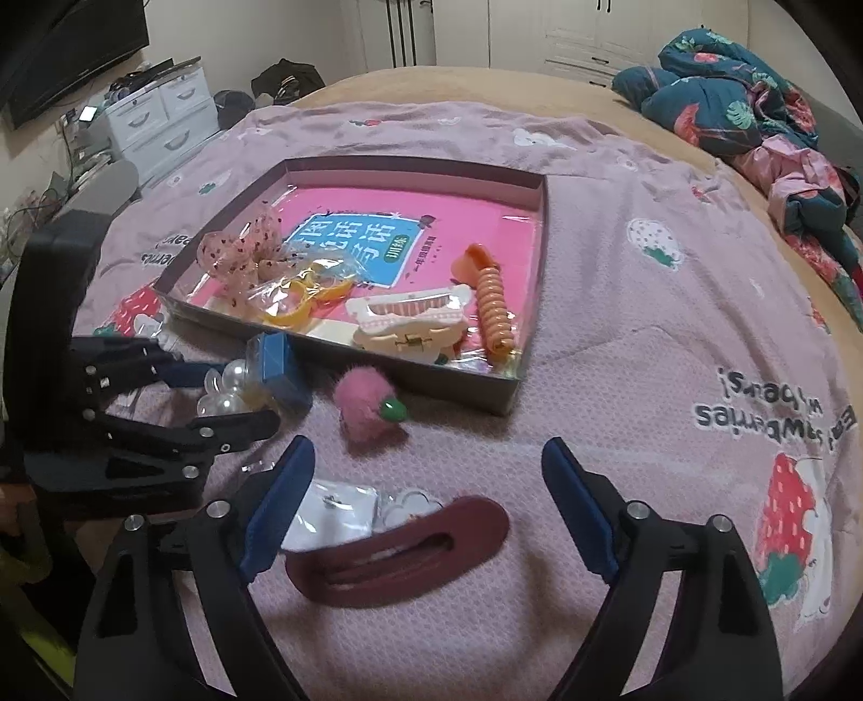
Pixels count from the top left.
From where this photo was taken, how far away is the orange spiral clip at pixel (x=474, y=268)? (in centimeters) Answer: 22.0
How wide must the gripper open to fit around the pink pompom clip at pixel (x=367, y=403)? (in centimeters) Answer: 2.9
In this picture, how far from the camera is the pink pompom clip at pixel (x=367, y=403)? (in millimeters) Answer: 154
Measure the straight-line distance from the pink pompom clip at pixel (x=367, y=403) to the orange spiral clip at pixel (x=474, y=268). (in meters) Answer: 0.121
